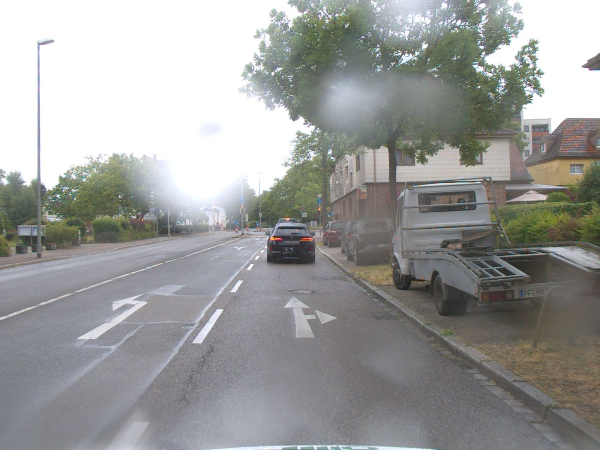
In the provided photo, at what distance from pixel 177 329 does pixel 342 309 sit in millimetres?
3306

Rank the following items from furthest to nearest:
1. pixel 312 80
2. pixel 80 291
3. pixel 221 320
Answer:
1. pixel 312 80
2. pixel 80 291
3. pixel 221 320

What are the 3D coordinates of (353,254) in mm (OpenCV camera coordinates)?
(2069, 1103, 23390)

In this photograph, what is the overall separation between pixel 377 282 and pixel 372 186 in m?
26.5

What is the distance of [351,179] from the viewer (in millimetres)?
47149

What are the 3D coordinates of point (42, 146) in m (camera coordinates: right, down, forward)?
(-12.75, -3.71, 29.88)

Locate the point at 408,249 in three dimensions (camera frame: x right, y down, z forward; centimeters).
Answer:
(215, 47, 1203)

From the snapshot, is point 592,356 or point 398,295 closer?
point 592,356

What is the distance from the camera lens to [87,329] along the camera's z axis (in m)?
8.55

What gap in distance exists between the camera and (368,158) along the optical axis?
1586 inches

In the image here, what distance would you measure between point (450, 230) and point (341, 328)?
4.52 m

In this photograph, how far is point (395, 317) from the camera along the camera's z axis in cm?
1017

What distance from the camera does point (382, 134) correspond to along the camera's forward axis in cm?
1841

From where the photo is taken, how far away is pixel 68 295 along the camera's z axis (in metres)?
12.3

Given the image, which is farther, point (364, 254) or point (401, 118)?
point (364, 254)

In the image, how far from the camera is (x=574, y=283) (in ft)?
25.6

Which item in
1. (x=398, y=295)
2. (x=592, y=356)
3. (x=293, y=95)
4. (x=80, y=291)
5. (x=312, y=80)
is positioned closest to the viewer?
(x=592, y=356)

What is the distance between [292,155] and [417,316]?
32.7 m

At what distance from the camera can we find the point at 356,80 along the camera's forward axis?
14.9 metres

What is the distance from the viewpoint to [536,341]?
698cm

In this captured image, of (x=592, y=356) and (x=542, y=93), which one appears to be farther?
(x=542, y=93)

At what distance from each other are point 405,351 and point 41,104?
27.6 meters

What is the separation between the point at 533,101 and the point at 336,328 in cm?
1076
